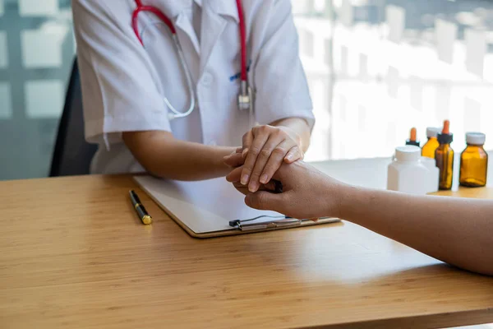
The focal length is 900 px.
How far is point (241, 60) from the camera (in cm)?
172.6
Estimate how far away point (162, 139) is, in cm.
156.2
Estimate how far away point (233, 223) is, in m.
1.264
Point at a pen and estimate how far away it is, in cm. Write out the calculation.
Position in the image: (140, 208)
Edges: (130, 190), (149, 224)
Size in the image = √((149 - 130)² + (224 - 190)²) = 39 px
Physical size ≈ 5.6 cm
Distance = focal length × physical size / size in the image = 900 × 5.6 / 39 = 129.2 cm
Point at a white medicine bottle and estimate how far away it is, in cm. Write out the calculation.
Position in the image: (407, 172)
Edges: (402, 146), (412, 193)
Size in the image = √((412 - 402)² + (193 - 146)²) = 48 px
Physical size ≈ 7.3 cm
Distance = focal length × physical size / size in the image = 900 × 7.3 / 48 = 136.9 cm
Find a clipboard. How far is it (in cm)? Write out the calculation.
Position in the image: (214, 208)
Edges: (134, 178), (339, 221)
Size in the image = √((339 - 134)² + (221 - 178)²) = 209 px
Physical size ≈ 31.2 cm
Distance = focal length × physical size / size in the image = 900 × 31.2 / 209 = 134.4 cm
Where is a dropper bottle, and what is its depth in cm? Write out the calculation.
Position in the image: (444, 157)
Edges: (445, 120), (445, 189)
Size in the image = 189 - 120 = 69 px
Physical size ≈ 10.9 cm
Distance = focal length × physical size / size in the image = 900 × 10.9 / 69 = 142.2 cm
